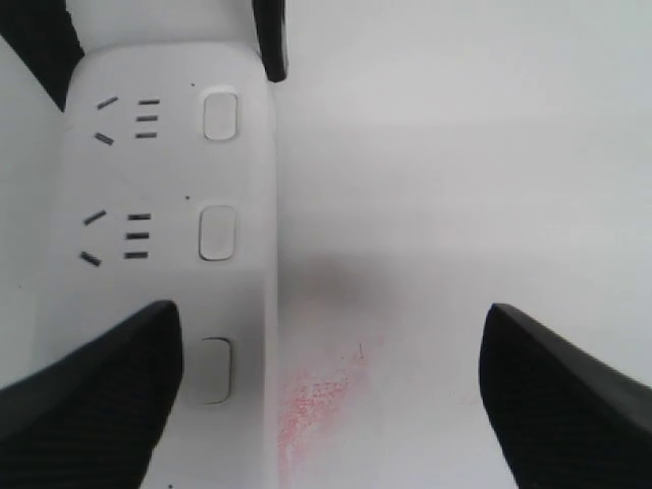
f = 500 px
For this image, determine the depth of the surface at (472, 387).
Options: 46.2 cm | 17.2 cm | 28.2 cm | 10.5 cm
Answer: 17.2 cm
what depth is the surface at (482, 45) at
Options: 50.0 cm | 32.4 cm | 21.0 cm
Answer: 21.0 cm
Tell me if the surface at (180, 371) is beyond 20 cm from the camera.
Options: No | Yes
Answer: No
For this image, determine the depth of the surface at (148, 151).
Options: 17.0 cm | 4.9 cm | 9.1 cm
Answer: 17.0 cm
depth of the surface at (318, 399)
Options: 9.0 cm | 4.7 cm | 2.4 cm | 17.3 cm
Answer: 17.3 cm
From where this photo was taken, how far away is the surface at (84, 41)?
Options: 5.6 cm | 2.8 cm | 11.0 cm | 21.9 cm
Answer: 21.9 cm
